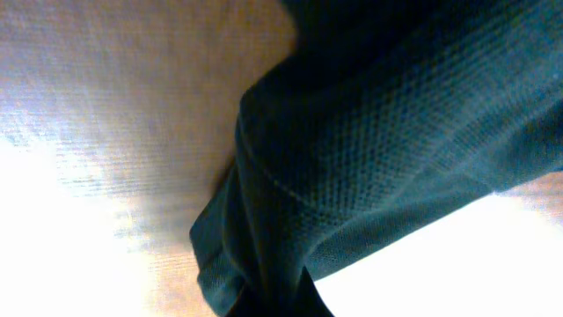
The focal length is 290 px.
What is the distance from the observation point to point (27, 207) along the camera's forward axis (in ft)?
0.35

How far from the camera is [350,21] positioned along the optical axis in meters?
0.10

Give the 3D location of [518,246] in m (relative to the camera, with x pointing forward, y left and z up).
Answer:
(0.228, -0.190, -0.070)

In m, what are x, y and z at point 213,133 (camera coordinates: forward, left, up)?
(0.111, 0.027, 0.010)

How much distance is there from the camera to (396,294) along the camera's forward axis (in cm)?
21.7

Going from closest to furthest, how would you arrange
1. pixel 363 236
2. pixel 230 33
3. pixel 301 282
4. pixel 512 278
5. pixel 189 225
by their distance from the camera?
1. pixel 301 282
2. pixel 230 33
3. pixel 189 225
4. pixel 363 236
5. pixel 512 278

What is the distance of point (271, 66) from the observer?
10.3cm

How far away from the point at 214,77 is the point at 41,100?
0.06 metres

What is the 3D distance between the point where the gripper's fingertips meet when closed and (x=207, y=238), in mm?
50

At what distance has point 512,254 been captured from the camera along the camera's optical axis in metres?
0.23

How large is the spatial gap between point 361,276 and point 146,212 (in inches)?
5.59

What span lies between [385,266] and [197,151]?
0.15m

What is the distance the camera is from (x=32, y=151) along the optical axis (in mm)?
98

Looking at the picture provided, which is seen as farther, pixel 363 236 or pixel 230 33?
pixel 363 236

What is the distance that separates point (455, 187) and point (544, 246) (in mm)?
157

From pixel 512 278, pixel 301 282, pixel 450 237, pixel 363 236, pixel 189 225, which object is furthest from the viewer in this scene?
pixel 512 278

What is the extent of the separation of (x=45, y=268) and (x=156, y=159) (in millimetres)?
74

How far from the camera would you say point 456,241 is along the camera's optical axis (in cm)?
19.9

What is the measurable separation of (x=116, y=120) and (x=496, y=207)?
22.6cm

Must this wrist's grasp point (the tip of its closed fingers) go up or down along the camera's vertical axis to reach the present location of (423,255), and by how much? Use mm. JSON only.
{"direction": "down", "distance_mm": 34}

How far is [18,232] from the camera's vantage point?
0.368 ft

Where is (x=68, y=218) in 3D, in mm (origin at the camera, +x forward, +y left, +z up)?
(115, 87, -24)

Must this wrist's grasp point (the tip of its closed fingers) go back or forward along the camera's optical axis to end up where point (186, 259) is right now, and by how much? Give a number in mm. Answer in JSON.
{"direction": "forward", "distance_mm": 47}

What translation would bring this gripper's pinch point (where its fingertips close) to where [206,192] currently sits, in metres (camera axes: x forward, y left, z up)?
(0.029, 0.032, 0.019)

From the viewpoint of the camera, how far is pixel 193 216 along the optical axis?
130 mm

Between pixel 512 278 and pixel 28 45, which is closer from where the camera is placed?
pixel 28 45

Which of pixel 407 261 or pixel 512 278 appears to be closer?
pixel 407 261
